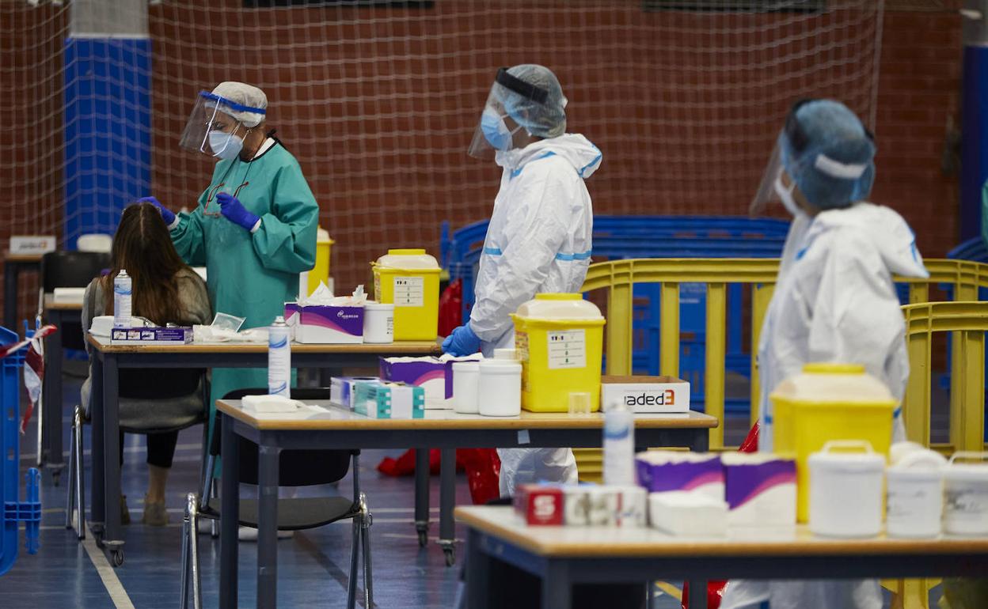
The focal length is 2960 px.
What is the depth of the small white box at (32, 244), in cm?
1879.4
